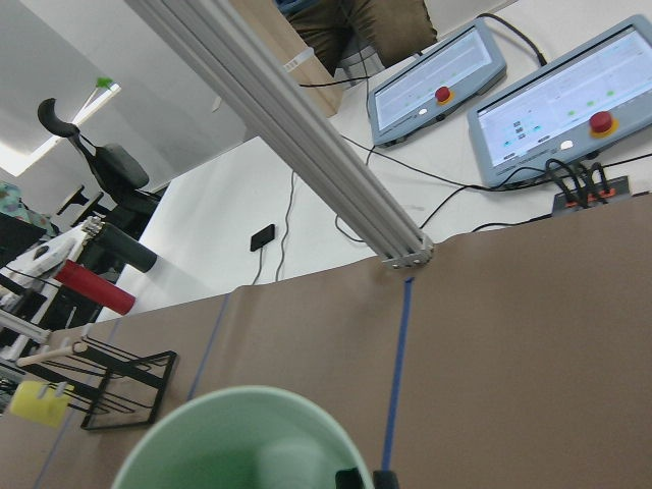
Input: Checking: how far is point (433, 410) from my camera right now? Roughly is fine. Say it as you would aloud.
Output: fifty-one centimetres
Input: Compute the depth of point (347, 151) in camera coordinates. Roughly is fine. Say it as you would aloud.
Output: fifty-one centimetres
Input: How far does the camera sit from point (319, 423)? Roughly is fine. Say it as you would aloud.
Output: seventeen centimetres
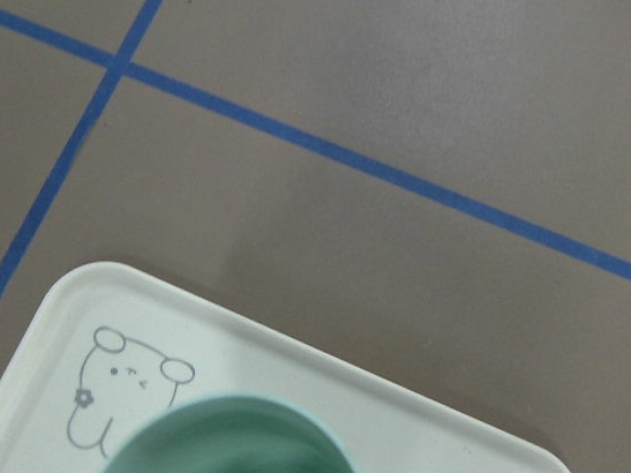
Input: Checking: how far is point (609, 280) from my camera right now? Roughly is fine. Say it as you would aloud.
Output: thirty-one centimetres
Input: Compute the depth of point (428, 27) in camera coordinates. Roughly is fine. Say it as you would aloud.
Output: thirty-four centimetres
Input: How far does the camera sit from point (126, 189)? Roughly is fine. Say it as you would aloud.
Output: thirty-two centimetres
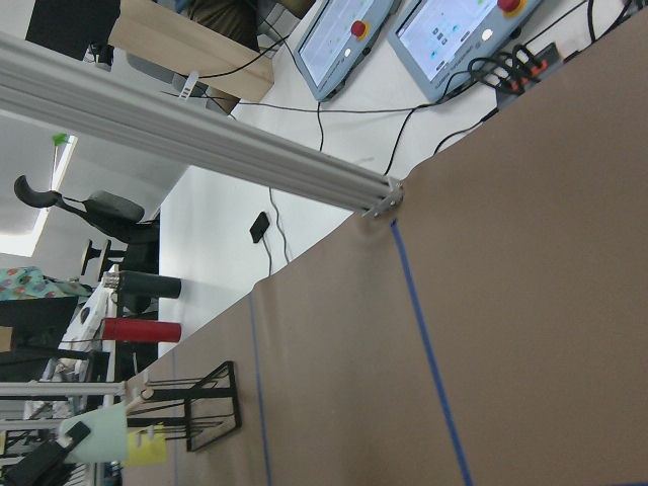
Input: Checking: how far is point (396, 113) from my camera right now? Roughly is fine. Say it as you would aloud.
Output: eighty-four centimetres
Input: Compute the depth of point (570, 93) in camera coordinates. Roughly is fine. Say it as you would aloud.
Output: forty-eight centimetres
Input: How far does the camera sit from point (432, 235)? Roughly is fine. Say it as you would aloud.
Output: fifty-nine centimetres
